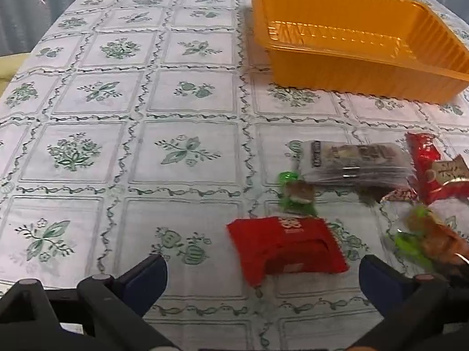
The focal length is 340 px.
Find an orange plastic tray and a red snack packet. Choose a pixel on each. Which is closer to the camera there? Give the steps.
Orange plastic tray: at (328, 35), depth ~ 43.8 cm
Red snack packet: at (271, 245), depth ~ 19.7 cm
Comparison: 19.7 < 43.8
Answer: red snack packet
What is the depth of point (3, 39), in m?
0.738
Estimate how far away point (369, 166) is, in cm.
23.6
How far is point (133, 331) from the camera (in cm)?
6.7
